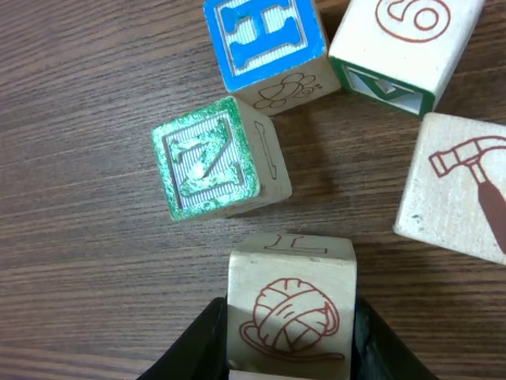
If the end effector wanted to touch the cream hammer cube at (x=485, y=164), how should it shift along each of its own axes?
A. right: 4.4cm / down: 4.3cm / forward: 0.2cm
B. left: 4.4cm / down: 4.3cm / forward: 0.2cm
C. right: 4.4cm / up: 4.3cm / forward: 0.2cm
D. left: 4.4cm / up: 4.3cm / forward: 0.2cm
C
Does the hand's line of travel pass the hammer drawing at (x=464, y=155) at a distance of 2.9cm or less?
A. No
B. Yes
A
